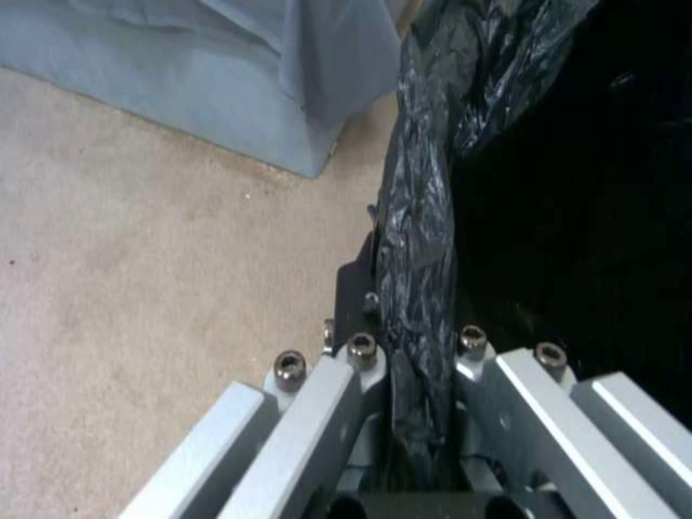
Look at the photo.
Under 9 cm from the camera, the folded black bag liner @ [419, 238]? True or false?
false

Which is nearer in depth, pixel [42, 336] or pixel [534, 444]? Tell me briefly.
Closer: pixel [534, 444]

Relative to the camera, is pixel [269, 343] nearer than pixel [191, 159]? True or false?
true

